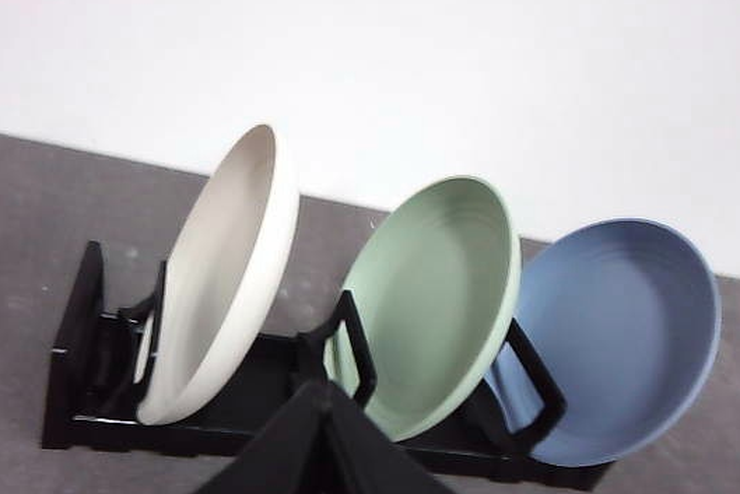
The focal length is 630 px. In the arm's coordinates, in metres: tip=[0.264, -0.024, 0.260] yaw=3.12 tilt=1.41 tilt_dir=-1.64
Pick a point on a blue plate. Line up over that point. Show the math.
Blue plate: pixel (618, 336)
Spot straight below the gripper: below the picture
Gap right in the picture ~ 0.275 m
Gap up in the picture ~ 0.309 m
Picture right, in the arm's axes = (cos(yaw), sin(yaw)) = (cos(3.12), sin(3.12)) = (-1.000, 0.022)
Picture up, in the arm's axes = (-sin(yaw), cos(yaw)) = (-0.022, -1.000)
Move = gap right * picture right + gap up * picture up = 0.275 * (-1.000, 0.022) + 0.309 * (-0.022, -1.000) = (-0.282, -0.303) m
New position = tip + move = (0.264, -0.024) + (-0.282, -0.303) = (-0.018, -0.327) m
Distance to move = sqrt((-0.282)**2 + (-0.303)**2) = 0.414 m
Already lined up (within 0.02 m)? 0.414 >= 0.02, so no
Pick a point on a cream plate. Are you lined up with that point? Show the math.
Cream plate: pixel (218, 280)
Spot straight below the gripper: below the picture
Gap right in the picture ~ -0.030 m
Gap up in the picture ~ 0.271 m
Picture right, in the arm's axes = (cos(yaw), sin(yaw)) = (cos(3.12), sin(3.12)) = (-1.000, 0.022)
Picture up, in the arm's axes = (-sin(yaw), cos(yaw)) = (-0.022, -1.000)
Move = gap right * picture right + gap up * picture up = -0.030 * (-1.000, 0.022) + 0.271 * (-0.022, -1.000) = (0.024, -0.272) m
New position = tip + move = (0.264, -0.024) + (0.024, -0.272) = (0.288, -0.296) m
Distance to move = sqrt(0.024**2 + (-0.272)**2) = 0.273 m
Lined up (within 0.02 m)? 0.273 >= 0.02, so no
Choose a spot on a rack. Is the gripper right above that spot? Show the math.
Rack: pixel (86, 384)
Spot straight below the gripper: below the picture
Gap right in the picture ~ -0.096 m
Gap up in the picture ~ 0.234 m
Picture right, in the arm's axes = (cos(yaw), sin(yaw)) = (cos(3.12), sin(3.12)) = (-1.000, 0.022)
Picture up, in the arm's axes = (-sin(yaw), cos(yaw)) = (-0.022, -1.000)
Move = gap right * picture right + gap up * picture up = -0.096 * (-1.000, 0.022) + 0.234 * (-0.022, -1.000) = (0.091, -0.236) m
New position = tip + move = (0.264, -0.024) + (0.091, -0.236) = (0.355, -0.260) m
Distance to move = sqrt(0.091**2 + (-0.236)**2) = 0.253 m
Lined up (within 0.02 m)? 0.253 >= 0.02, so no
